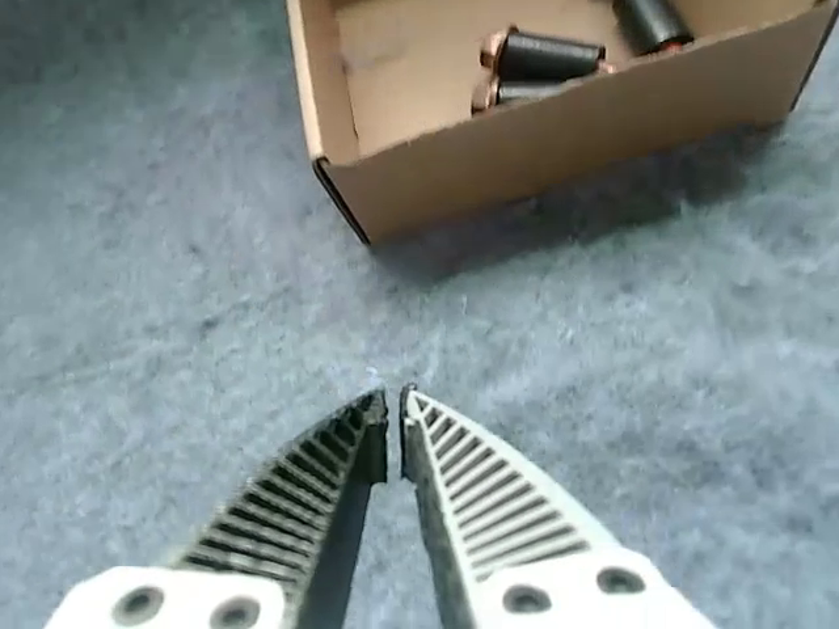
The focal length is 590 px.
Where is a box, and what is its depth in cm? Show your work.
Position in the image: (551, 138)
Endpoints: (303, 122), (775, 122)
Size in the image = 775 − 303 = 472 px
True size ≈ 15.2 cm
Depth = focal length × true size / size in the image = 590 × 15.2 / 472 = 19.0 cm
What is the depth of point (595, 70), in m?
0.21
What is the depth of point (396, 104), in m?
0.24
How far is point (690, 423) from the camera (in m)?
0.16
